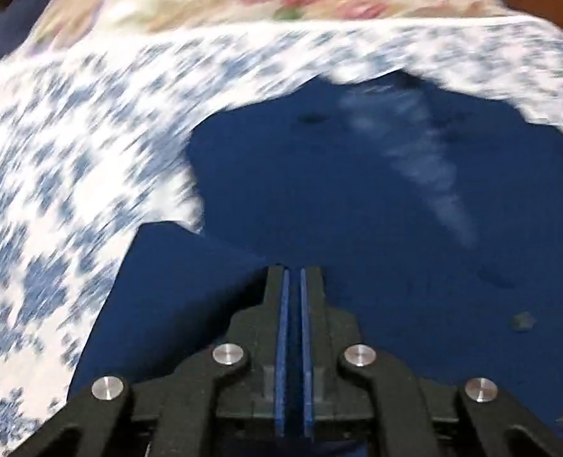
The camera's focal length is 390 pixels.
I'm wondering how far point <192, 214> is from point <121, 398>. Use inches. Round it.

11

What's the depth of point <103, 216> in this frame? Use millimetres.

322

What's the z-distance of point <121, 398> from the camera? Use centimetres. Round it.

7

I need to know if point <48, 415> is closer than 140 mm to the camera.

No.

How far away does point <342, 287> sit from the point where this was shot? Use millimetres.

279

